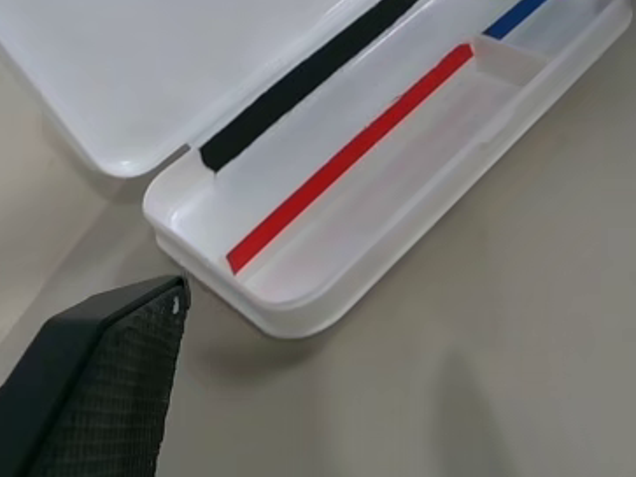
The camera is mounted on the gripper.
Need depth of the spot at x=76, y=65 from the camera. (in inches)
9.4 in.
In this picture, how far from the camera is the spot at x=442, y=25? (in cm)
30.0 cm.
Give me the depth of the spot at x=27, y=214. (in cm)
31.4 cm.
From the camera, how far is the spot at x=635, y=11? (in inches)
10.4 in.
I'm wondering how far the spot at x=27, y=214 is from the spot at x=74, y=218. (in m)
0.028 m.
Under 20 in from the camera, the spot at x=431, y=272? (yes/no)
Yes.
